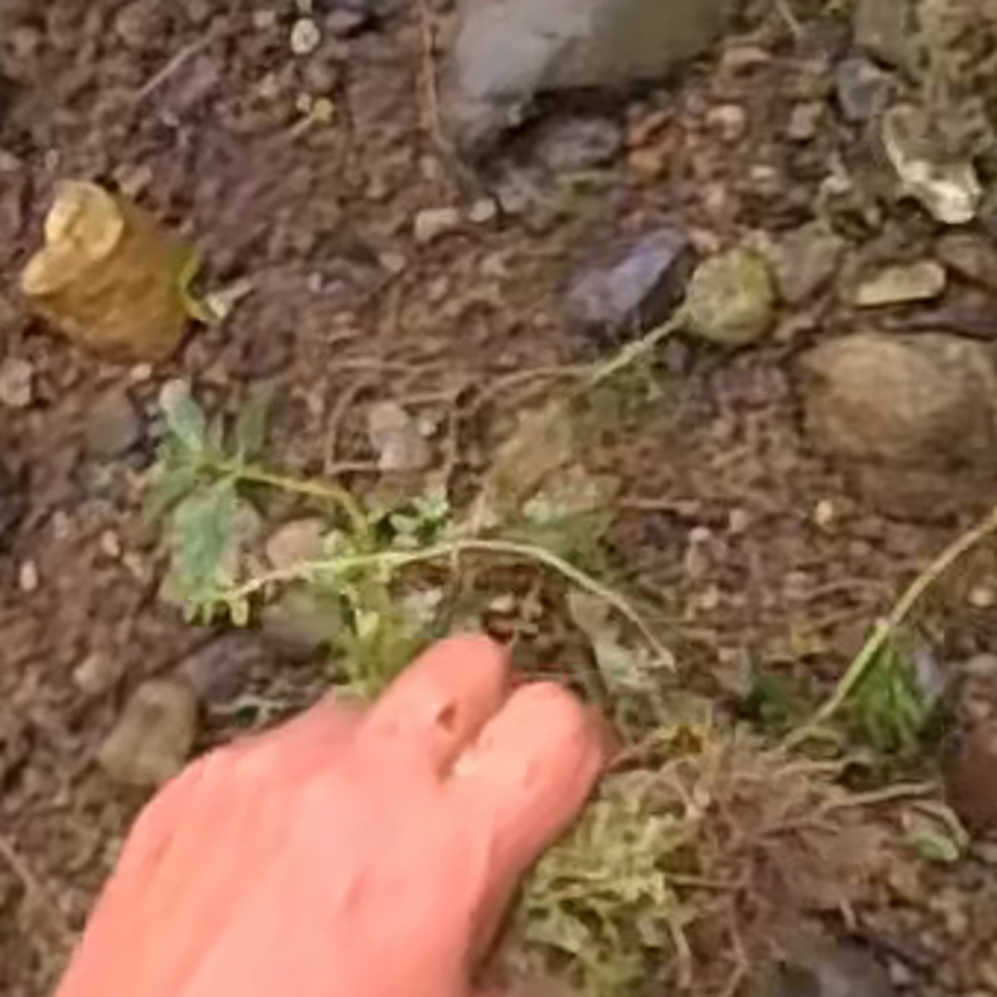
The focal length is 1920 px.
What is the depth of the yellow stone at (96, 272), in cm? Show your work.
Edge pixels: (40, 237), (194, 323)
True size: about 4.6 cm
Size in pixels = sqrt((194 - 40)^2 + (323 - 237)^2) = 176 px
Distance = focal length * true size / size in pixels = 1920 * 4.6 / 176 = 50.2 cm
